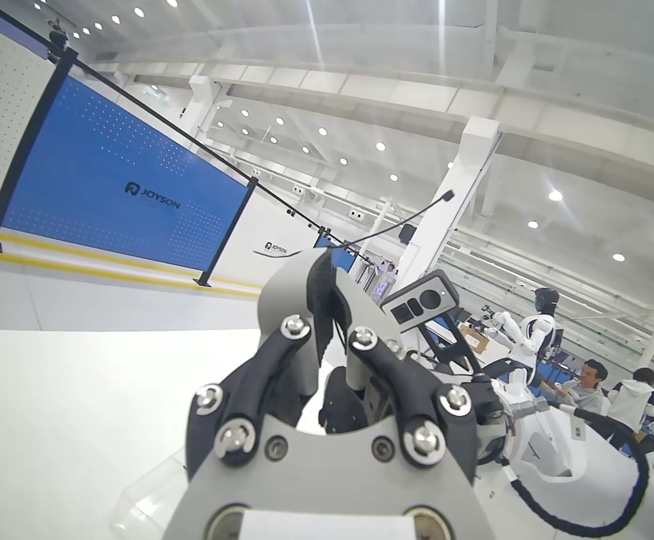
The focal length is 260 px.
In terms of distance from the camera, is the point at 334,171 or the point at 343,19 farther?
the point at 334,171

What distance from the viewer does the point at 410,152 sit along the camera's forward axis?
492.1 centimetres

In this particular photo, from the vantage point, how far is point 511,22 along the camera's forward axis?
2.715m

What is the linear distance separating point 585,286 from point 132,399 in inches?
244.43

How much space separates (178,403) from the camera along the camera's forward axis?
1.179ft

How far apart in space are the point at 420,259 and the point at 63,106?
14.006ft

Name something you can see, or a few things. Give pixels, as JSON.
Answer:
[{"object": "strap", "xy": [399, 225]}]

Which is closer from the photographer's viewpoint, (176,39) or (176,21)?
(176,21)

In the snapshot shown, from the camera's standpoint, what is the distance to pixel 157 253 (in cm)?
216.7

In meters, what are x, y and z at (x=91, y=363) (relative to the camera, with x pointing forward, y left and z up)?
(0.342, 0.332, -0.132)

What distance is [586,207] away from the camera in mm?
3693

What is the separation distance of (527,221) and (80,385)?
600.1cm

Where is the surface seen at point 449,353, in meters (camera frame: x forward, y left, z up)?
(0.232, -0.113, -0.077)

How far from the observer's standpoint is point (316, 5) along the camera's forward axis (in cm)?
351.3

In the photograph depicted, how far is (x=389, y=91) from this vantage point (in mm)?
4026

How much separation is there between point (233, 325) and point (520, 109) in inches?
173.61

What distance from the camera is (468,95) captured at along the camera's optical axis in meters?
3.559

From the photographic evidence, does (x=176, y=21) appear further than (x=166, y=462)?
Yes
